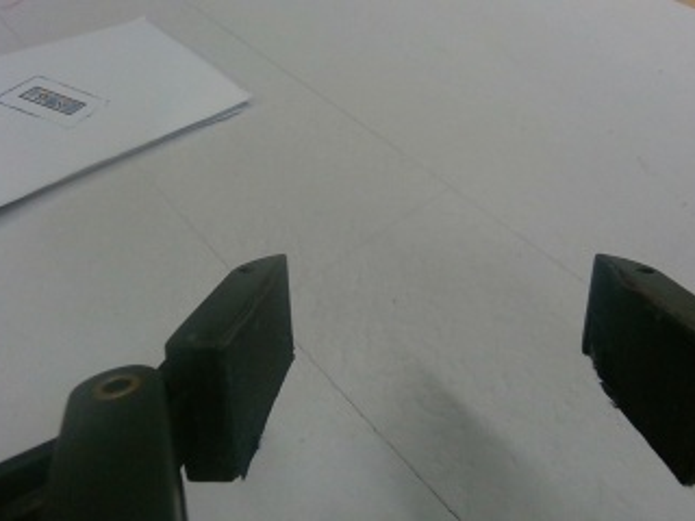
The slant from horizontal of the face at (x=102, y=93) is 0 degrees.
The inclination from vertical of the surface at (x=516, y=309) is 90 degrees.
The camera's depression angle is 51 degrees.
